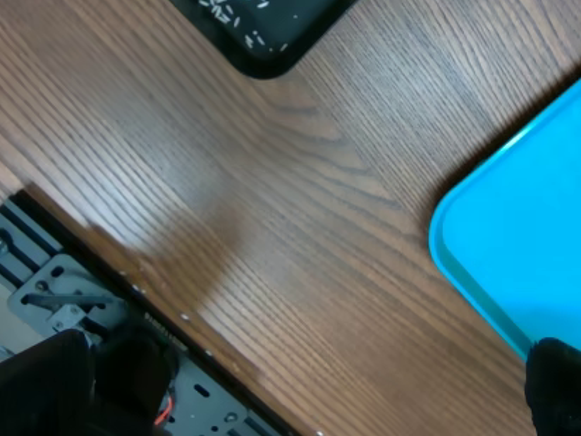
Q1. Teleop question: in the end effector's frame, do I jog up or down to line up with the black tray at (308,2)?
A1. up

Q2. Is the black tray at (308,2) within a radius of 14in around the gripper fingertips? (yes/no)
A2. yes

